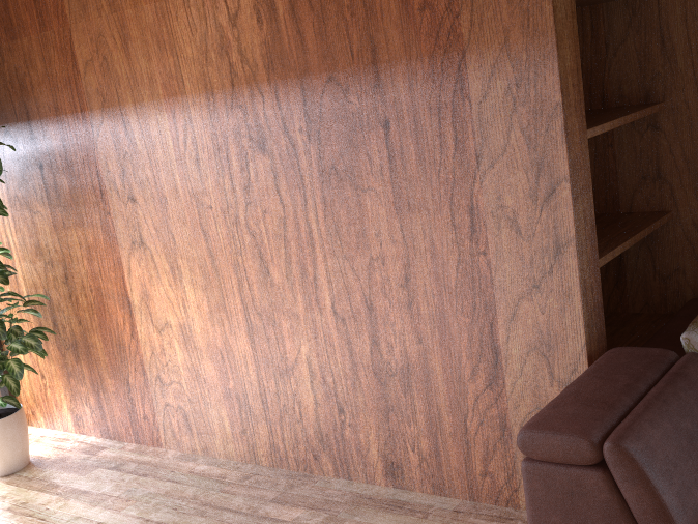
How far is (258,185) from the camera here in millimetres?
3201

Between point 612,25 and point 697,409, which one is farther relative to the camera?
point 612,25

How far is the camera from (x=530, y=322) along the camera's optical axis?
270 cm

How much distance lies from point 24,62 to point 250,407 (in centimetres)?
168

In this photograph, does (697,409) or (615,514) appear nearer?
(615,514)

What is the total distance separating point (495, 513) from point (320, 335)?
85 cm

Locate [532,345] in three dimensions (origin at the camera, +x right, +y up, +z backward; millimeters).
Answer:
(546, -248, -2720)

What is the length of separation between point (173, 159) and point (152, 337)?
78 cm

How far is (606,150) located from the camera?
3.31 metres

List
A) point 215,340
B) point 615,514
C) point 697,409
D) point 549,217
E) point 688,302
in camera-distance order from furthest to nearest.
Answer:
point 215,340 → point 688,302 → point 549,217 → point 697,409 → point 615,514

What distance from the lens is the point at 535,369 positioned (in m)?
2.73

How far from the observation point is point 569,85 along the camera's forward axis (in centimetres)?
251

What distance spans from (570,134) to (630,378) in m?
0.68

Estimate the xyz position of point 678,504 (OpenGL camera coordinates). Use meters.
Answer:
(0.73, -0.53, -1.99)

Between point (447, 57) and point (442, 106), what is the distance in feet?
0.46

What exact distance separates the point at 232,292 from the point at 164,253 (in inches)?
14.3

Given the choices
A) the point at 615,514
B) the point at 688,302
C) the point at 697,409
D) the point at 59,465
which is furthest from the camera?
the point at 59,465

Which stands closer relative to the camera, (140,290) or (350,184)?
(350,184)

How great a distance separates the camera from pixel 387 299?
2.99 meters

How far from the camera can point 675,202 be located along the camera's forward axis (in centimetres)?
321

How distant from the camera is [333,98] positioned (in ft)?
9.58

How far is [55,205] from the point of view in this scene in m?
3.91

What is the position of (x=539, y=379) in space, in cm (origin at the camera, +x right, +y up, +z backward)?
(57, -35, -274)
